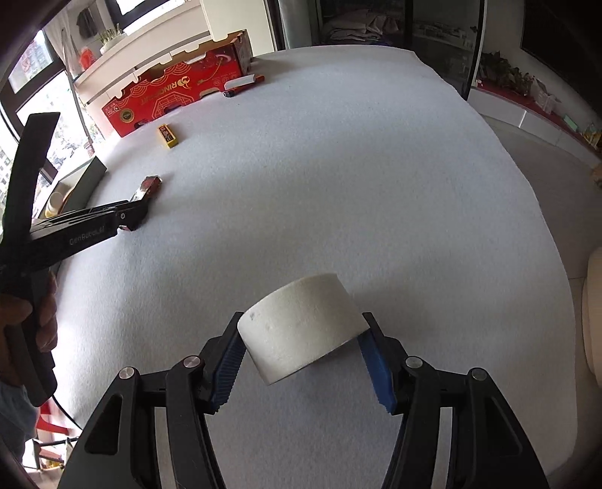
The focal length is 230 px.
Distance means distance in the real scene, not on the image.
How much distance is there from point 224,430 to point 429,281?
0.15 meters

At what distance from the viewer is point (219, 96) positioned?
11.83 inches

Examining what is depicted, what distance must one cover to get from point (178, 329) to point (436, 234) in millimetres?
189

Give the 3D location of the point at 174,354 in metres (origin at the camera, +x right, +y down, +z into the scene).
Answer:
(-0.086, 0.065, 0.128)

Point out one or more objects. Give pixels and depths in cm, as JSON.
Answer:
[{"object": "white tape roll", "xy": [301, 324], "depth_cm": 7.7}]

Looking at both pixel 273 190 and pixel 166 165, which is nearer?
pixel 273 190

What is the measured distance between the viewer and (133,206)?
174 mm

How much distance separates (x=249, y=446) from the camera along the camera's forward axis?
0.10 metres

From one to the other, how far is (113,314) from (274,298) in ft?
0.56

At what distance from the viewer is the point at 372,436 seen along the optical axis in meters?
0.09

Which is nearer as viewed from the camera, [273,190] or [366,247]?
[366,247]

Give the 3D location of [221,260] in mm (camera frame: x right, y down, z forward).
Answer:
(-57, 2, 155)

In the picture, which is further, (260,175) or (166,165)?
(166,165)

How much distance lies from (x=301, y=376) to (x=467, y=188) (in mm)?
194

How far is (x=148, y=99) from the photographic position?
275mm

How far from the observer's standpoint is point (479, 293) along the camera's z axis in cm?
12.0

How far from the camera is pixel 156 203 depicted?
195 millimetres

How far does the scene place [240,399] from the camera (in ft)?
0.37
